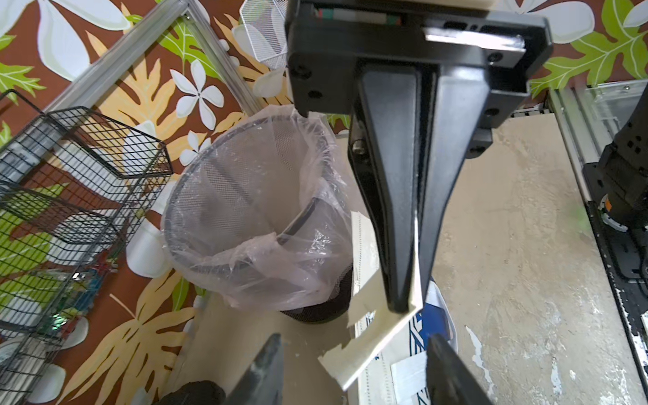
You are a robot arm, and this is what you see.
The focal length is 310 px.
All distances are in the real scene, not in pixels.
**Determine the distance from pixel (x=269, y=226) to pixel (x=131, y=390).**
34.5 cm

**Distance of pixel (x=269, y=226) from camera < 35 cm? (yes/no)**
no

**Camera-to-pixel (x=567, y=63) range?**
55.8 cm

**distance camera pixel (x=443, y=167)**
9.9 cm

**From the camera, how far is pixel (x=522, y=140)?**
58.4 cm

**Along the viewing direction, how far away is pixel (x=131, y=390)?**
58.6 cm

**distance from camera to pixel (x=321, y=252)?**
35.0 cm

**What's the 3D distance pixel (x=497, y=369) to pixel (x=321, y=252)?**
29.8 cm

